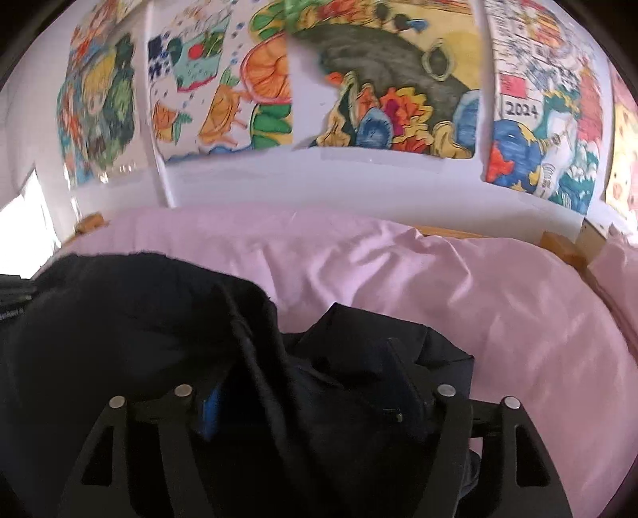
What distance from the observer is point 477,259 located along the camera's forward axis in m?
0.226

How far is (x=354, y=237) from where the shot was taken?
27.6cm

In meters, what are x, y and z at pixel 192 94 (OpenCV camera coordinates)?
(-0.191, -0.282, 0.267)

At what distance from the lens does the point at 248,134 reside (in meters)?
0.305

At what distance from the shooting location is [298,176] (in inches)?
13.36

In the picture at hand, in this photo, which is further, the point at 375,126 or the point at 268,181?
the point at 268,181

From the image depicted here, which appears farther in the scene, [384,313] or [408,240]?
[408,240]

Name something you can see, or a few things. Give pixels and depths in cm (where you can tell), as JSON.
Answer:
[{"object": "jacket", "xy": [379, 343]}, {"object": "sheet", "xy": [439, 271], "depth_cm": 22.8}, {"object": "bright window", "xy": [24, 211]}]

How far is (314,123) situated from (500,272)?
29.1cm

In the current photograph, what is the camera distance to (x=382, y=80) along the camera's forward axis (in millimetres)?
229

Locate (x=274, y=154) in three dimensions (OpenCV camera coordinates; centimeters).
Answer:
(-6.1, -17.6, 32.4)

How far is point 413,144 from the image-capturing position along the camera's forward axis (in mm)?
274

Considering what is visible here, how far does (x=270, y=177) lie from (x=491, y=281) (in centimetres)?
32.2

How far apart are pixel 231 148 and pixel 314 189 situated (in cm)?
14.4

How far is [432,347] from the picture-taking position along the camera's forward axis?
0.137m

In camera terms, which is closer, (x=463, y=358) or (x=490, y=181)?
(x=463, y=358)

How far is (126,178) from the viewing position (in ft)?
1.295

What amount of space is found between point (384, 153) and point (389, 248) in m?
0.138
